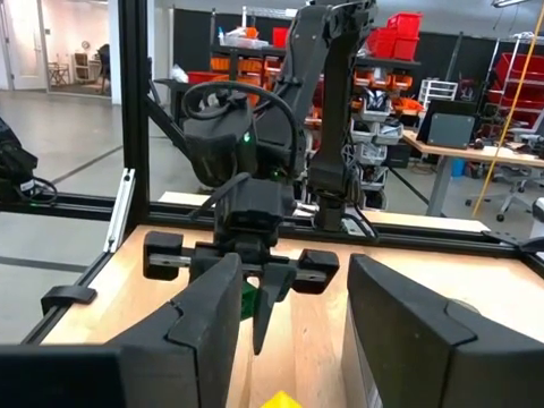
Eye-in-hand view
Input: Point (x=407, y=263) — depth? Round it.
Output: 64 cm.
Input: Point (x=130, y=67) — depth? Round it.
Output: 57 cm.
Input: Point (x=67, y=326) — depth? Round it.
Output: 41 cm.
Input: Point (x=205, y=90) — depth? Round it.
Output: 37 cm.
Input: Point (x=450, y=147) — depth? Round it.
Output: 217 cm.
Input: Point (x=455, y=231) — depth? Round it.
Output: 75 cm.
